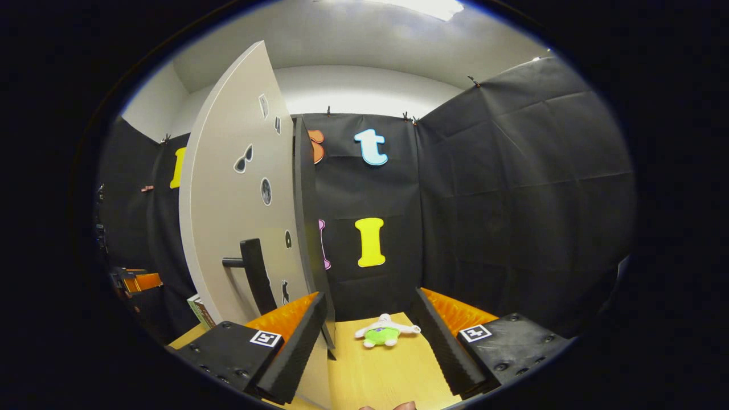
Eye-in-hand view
From where this photo was taken, how far away is the spot at pixel (415, 173)? Give it in inches.

40.9

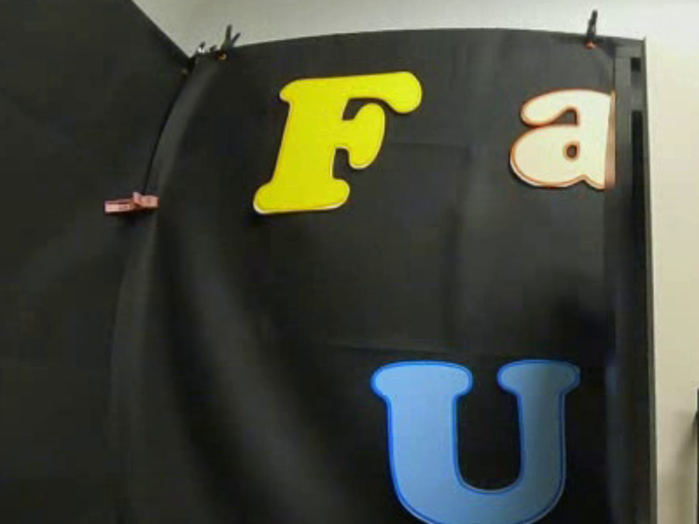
From where this photo was taken, how far away is the spot at pixel (460, 498)? Give it in inches.

32.4

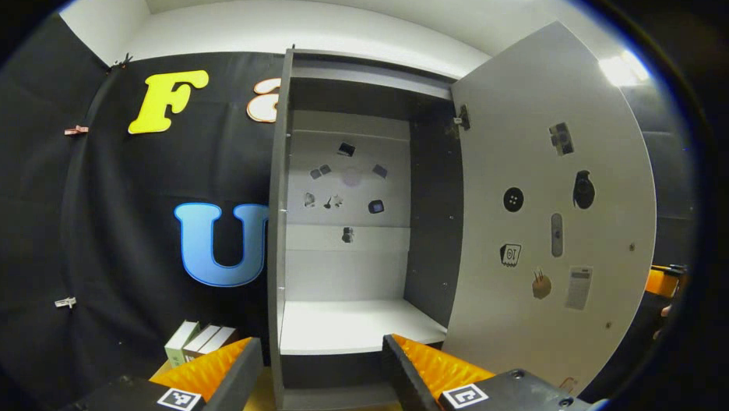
From where this photo was taken, how far away is the spot at pixel (346, 79)? Give it in inches.

18.0

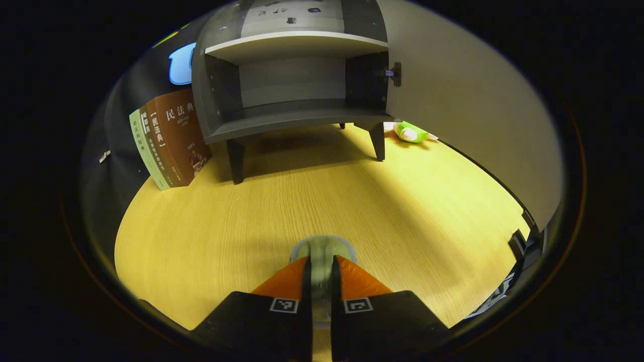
From where this photo was taken, how far away is the spot at pixel (393, 85)? Give it in inches.

9.5

